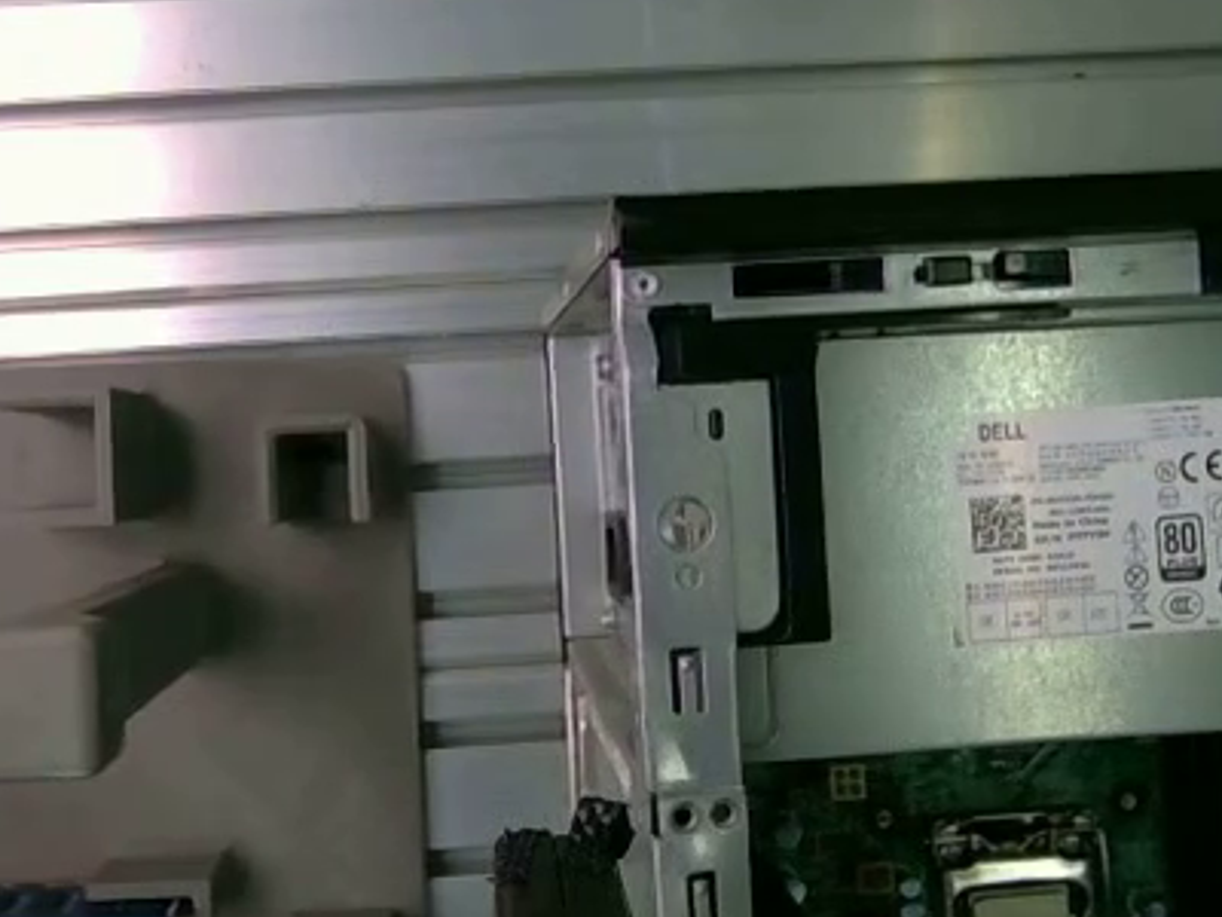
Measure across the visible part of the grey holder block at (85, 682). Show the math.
Real span ≈ 3.1 cm
Endpoints: (60, 611), (112, 757)
Span in the image = √((112 - 60)² + (757 - 611)²) = 155 px
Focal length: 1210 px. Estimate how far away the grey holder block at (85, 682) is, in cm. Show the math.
Distance = focal length × real span / span in the image = 1210 × 3.1 / 155 = 24.2 cm
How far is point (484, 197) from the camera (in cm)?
37.9
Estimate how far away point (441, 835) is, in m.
0.371
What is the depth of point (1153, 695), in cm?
22.0
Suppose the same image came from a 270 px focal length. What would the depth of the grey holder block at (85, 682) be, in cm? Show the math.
Distance = focal length × real span / span in the image = 270 × 3.1 / 155 = 5.4 cm
